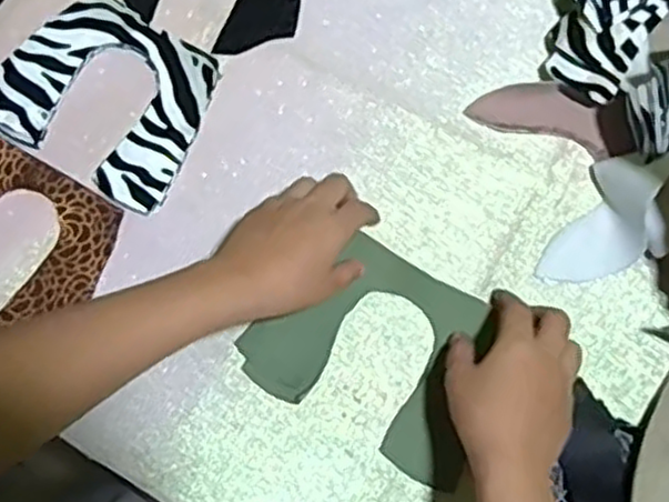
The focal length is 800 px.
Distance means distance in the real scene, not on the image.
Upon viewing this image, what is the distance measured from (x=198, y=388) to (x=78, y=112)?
22.1 cm

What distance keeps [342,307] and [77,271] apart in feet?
0.625

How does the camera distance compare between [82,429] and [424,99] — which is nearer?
[82,429]

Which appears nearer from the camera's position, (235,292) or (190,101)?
(235,292)

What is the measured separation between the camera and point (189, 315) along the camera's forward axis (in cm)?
44.0

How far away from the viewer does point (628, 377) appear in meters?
0.561

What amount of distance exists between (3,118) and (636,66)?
1.513 feet

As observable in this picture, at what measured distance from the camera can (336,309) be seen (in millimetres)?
564

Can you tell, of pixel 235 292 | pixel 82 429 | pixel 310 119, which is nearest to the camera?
pixel 235 292

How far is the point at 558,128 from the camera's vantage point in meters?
0.590

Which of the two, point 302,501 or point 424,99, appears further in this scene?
point 424,99

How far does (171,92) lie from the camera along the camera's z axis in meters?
0.581

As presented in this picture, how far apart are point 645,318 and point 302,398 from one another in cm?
24.4

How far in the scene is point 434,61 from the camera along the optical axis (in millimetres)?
604

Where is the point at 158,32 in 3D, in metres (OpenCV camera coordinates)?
(-0.135, -0.167, 0.595)

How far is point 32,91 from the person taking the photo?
1.887ft

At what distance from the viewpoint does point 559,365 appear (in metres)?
0.504

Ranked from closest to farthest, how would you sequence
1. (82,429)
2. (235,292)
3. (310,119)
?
(235,292), (82,429), (310,119)

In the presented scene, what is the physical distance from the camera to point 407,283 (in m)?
0.570

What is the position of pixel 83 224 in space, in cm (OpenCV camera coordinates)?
(-18.2, -1.9, 57.1)

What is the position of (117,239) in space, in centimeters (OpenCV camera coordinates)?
(-15.7, -0.9, 57.0)

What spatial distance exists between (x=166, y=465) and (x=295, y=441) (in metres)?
0.087

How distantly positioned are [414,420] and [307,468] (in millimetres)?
79
